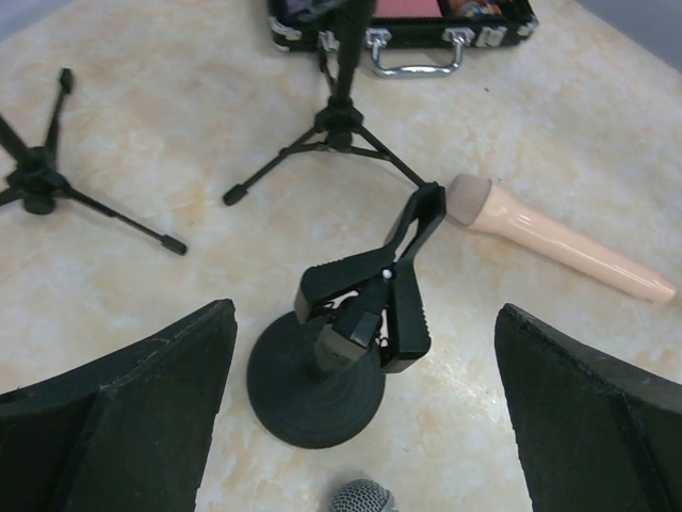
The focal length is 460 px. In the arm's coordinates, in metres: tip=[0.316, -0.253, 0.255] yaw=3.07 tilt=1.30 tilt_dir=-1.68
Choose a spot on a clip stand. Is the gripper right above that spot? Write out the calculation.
Clip stand: at (313, 399)
Spot straight below the gripper: (354, 328)
Error right in the image ≈ -0.005 m
Error up in the image ≈ 0.001 m
Image right, in the arm's axes = (cos(yaw), sin(yaw)) = (cos(3.07), sin(3.07)) = (-0.997, 0.072)
Image up, in the arm's axes = (-sin(yaw), cos(yaw)) = (-0.072, -0.997)
Move = error right * image right + error up * image up = -0.005 * (-0.997, 0.072) + 0.001 * (-0.072, -0.997) = (0.005, -0.001) m
Target = tip + move = (0.316, -0.253) + (0.005, -0.001) = (0.321, -0.254) m
Length of the move = sqrt(0.005^2 + (-0.001)^2) = 0.005 m
Lined up (within 0.02 m)? 0.005 < 0.02, so yes
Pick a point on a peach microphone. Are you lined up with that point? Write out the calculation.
Peach microphone: at (483, 205)
Spot straight below the gripper: (354, 328)
Error right in the image ≈ 0.137 m
Error up in the image ≈ 0.164 m
Image right, in the arm's axes = (cos(yaw), sin(yaw)) = (cos(3.07), sin(3.07)) = (-0.997, 0.072)
Image up, in the arm's axes = (-sin(yaw), cos(yaw)) = (-0.072, -0.997)
Move = error right * image right + error up * image up = 0.137 * (-0.997, 0.072) + 0.164 * (-0.072, -0.997) = (-0.148, -0.154) m
Target = tip + move = (0.316, -0.253) + (-0.148, -0.154) = (0.168, -0.407) m
Length of the move = sqrt((-0.148)^2 + (-0.154)^2) = 0.214 m
Lined up (within 0.02 m)? 0.214 >= 0.02, so no
